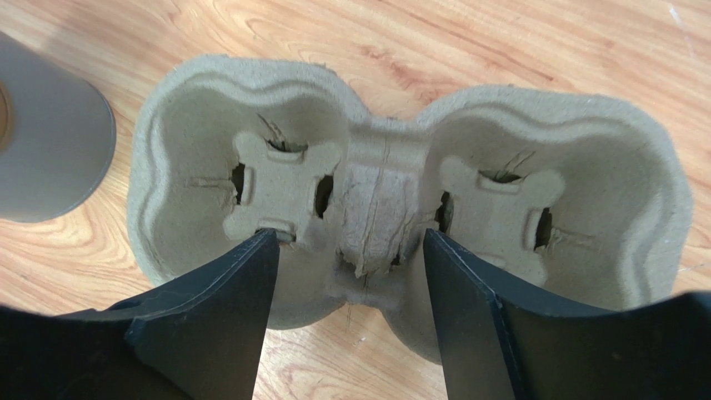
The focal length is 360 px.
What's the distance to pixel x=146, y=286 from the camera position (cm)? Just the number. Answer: 22.2
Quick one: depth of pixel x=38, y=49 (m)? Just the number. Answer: 0.258
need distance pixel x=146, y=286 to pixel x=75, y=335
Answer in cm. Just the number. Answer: 20.3
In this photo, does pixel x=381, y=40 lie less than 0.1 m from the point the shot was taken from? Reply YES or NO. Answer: NO.
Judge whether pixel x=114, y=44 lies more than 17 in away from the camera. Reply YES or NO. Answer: NO.
